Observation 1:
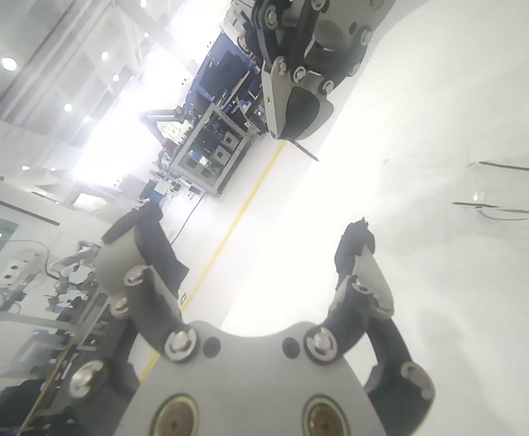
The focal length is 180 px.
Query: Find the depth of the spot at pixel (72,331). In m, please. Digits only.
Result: 2.918
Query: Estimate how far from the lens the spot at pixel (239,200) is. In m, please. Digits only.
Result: 2.486
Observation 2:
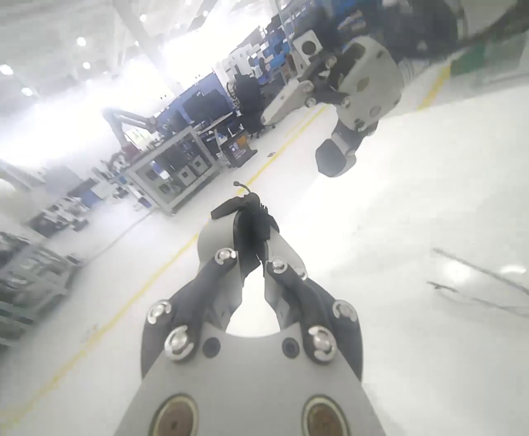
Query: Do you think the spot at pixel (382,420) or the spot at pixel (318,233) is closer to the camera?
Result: spot at pixel (382,420)
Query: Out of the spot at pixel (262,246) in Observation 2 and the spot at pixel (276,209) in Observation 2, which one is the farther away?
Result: spot at pixel (276,209) in Observation 2
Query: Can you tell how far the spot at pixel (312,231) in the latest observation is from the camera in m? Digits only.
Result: 0.420
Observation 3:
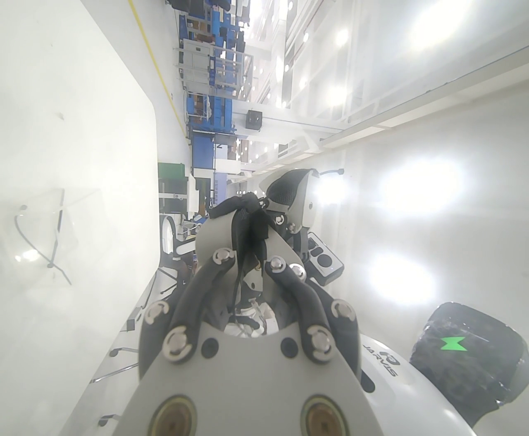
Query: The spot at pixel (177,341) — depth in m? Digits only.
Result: 0.062
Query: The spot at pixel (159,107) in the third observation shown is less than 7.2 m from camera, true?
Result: yes
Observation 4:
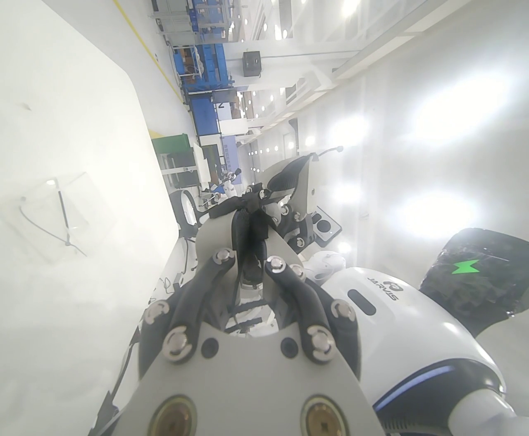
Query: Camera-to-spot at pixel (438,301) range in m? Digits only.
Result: 0.446
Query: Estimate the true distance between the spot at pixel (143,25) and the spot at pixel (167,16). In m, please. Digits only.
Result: 1.256
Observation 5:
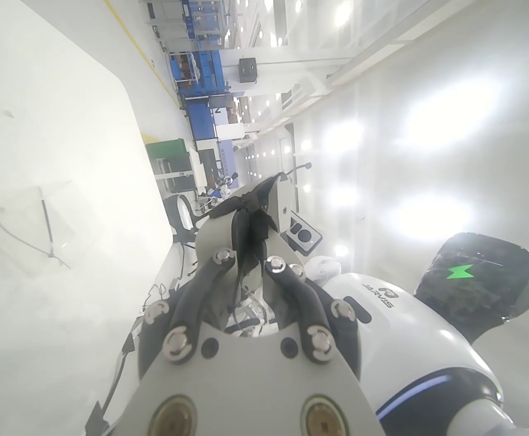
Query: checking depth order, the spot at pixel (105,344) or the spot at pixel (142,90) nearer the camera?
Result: spot at pixel (105,344)
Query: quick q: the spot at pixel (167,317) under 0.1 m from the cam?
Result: yes
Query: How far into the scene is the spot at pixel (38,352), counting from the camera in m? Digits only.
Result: 0.221
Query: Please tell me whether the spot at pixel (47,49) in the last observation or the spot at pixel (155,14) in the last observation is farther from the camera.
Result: spot at pixel (155,14) in the last observation
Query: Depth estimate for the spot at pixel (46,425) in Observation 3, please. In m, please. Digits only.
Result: 0.225
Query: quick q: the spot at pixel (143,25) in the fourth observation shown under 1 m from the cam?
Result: no
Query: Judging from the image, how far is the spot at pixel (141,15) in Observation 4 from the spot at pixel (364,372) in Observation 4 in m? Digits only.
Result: 4.792
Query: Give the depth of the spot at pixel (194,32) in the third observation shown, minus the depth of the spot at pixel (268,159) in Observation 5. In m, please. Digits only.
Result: -3.184
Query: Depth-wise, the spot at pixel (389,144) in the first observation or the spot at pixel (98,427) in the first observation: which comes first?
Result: spot at pixel (98,427) in the first observation
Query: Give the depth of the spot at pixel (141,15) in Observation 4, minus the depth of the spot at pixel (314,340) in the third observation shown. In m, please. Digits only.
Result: 2.880
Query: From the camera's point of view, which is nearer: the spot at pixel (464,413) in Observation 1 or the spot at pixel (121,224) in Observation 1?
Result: spot at pixel (121,224) in Observation 1
